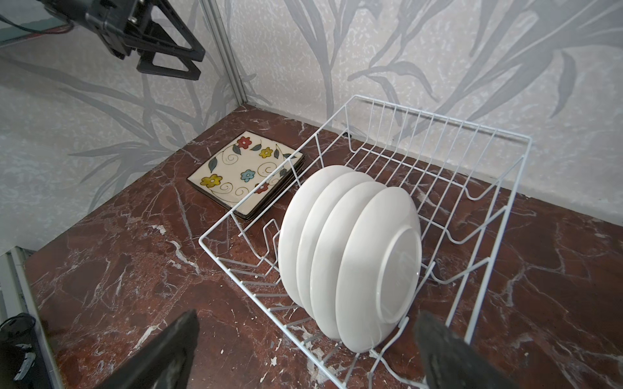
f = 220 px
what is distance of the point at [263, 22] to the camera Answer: Approx. 23.6 inches.
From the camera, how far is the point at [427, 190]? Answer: Approx. 18.4 inches.
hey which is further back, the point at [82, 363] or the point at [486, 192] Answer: The point at [486, 192].
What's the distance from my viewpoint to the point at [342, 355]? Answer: Approx. 12.3 inches.
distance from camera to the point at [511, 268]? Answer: Approx. 13.9 inches.
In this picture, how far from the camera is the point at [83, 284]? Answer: Approx. 17.4 inches.
